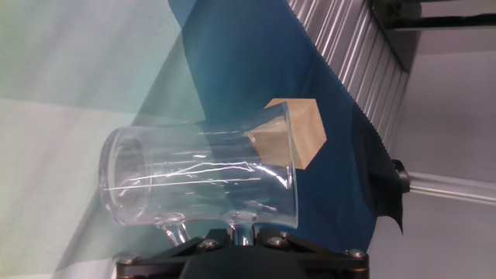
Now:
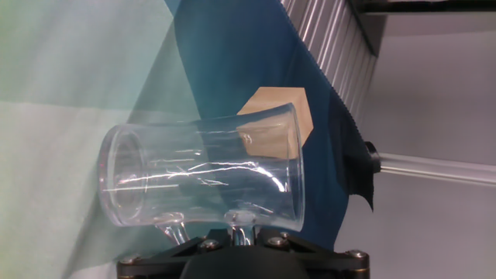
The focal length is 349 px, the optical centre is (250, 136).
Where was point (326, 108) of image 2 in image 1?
[349, 124]
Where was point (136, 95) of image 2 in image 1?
[140, 100]
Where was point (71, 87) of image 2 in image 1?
[77, 89]
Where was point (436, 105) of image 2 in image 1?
[476, 125]
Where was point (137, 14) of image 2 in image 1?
[144, 24]
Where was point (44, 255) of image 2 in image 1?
[43, 246]
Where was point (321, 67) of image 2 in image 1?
[343, 82]
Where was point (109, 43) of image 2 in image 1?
[116, 50]
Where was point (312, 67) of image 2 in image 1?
[332, 82]
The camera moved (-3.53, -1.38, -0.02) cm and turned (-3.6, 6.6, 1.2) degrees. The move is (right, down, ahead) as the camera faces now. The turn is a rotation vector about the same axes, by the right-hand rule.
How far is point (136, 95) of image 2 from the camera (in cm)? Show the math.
Match in image 1: (140, 100)
Lens distortion: small
With the camera's turn undone = (140, 100) rotated by (3.6, -6.6, -1.2) degrees = (92, 78)
Parallax in x = 92 − 136 = -44 px
Pixels from centre = 92 − 250 = -158 px
Depth = (focal length × move right − pixels from centre × move ahead) ÷ parallax = (349 × (-3.53) − (-158) × (-0.02)) ÷ (-44) = (-1231.97 − 3.16) ÷ (-44) = -1235.13 ÷ (-44) = 28.1 cm
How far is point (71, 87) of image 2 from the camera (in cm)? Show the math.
Match in image 1: (77, 89)
Lens distortion: small
With the camera's turn undone = (77, 89) rotated by (3.6, -6.6, -1.2) degrees = (20, 67)
Parallax in x = 20 − 71 = -51 px
Pixels from centre = 20 − 250 = -230 px
Depth = (focal length × move right − pixels from centre × move ahead) ÷ parallax = (349 × (-3.53) − (-230) × (-0.02)) ÷ (-51) = (-1231.97 − 4.6) ÷ (-51) = -1236.57 ÷ (-51) = 24.2 cm
